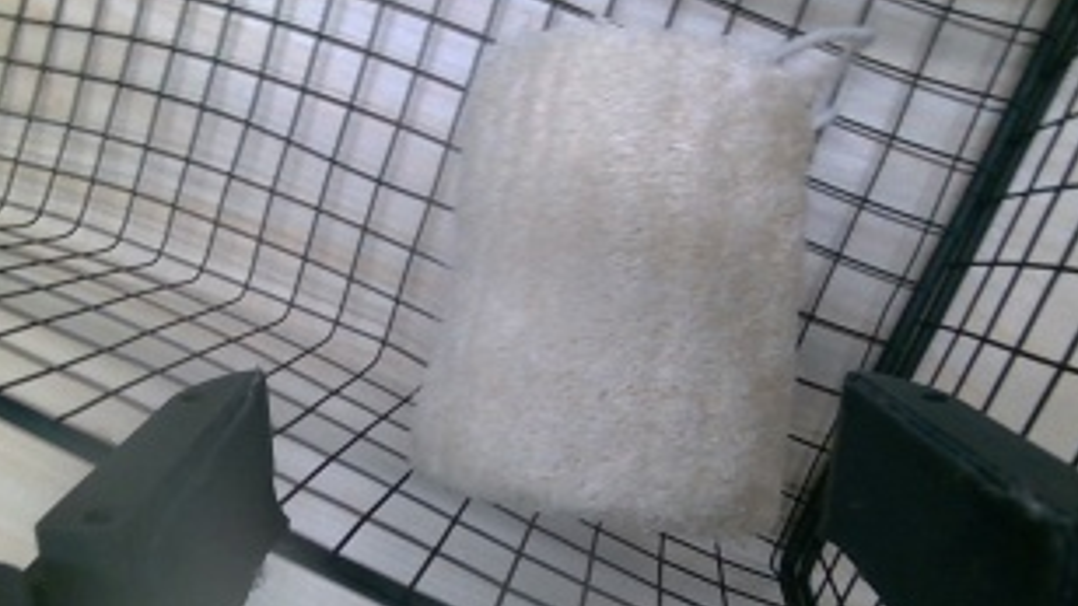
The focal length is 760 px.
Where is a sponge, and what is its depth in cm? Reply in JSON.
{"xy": [603, 401], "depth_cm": 11.3}
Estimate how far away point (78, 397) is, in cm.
21.9
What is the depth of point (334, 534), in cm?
20.4
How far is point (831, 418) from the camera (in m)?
0.168
